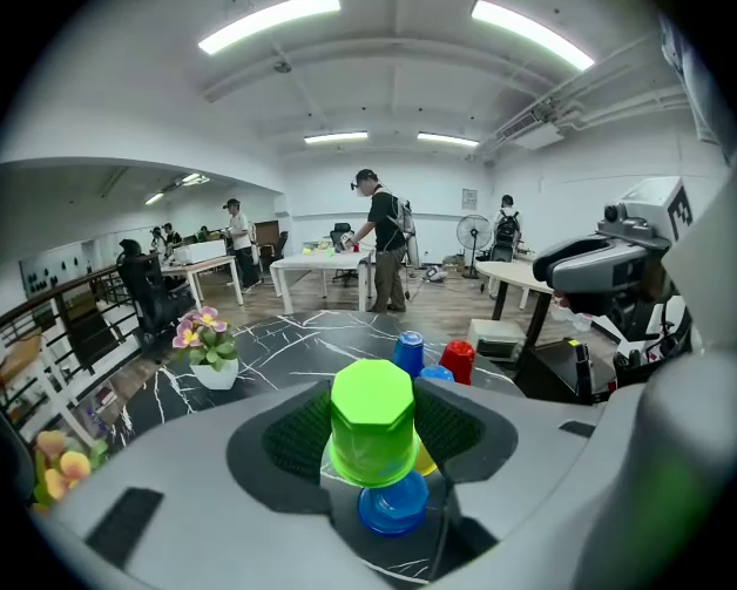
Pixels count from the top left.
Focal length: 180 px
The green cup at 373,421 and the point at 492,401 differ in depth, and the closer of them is the point at 492,401.
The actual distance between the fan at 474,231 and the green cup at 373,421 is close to 4.42 m.
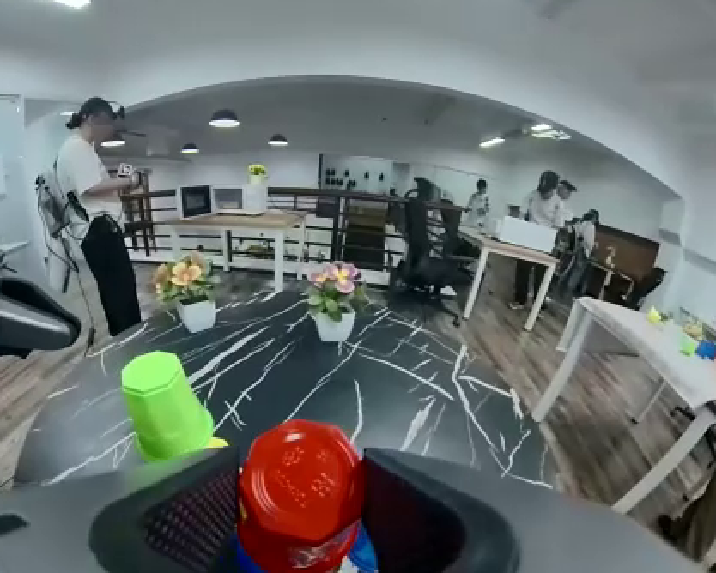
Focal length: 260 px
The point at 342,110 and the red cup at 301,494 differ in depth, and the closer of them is the red cup at 301,494.
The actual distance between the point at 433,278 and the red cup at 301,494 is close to 2.21 m.
